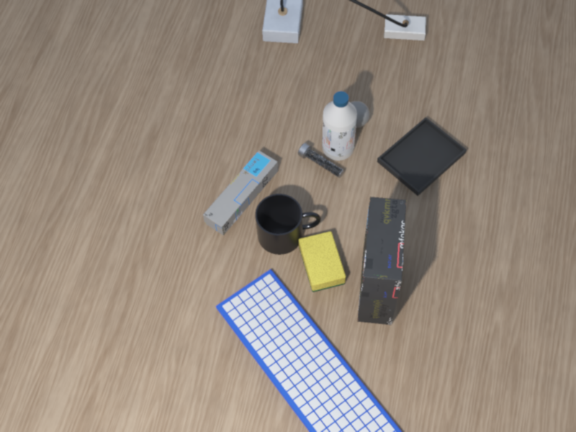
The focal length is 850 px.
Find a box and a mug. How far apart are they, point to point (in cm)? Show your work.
Box: at (381, 260), depth ≈ 144.5 cm
Mug: at (280, 221), depth ≈ 171.5 cm
Difference across the image ≈ 18.7 cm
Depth difference = 171.5 - 144.5 = 27.0 cm
Total distance = sqrt(difference across the image^2 + depth difference^2) = sqrt(18.7^2 + 27.0^2) = 32.8 cm
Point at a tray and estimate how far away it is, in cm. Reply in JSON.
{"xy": [421, 156], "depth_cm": 178.2}
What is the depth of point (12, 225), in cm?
172.8
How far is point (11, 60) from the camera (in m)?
1.931
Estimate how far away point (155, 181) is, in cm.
177.1
